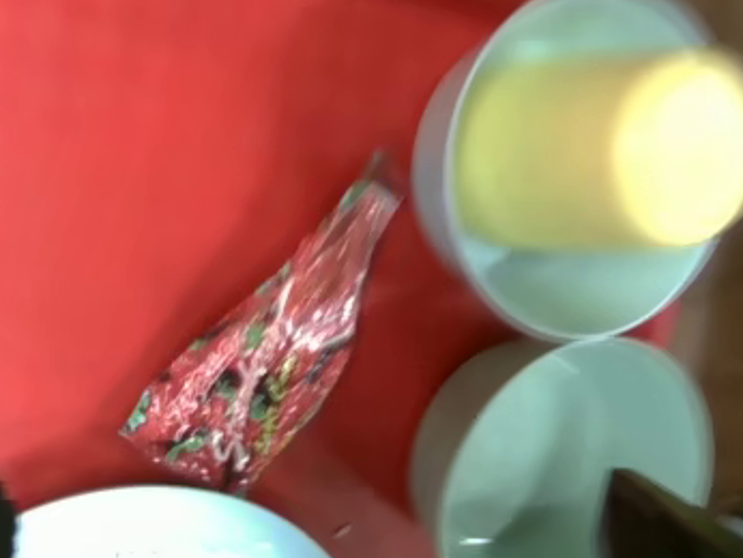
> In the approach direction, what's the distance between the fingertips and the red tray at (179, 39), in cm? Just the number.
17.3
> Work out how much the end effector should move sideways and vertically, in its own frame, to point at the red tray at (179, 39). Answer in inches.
left by 1.7, up by 1.4
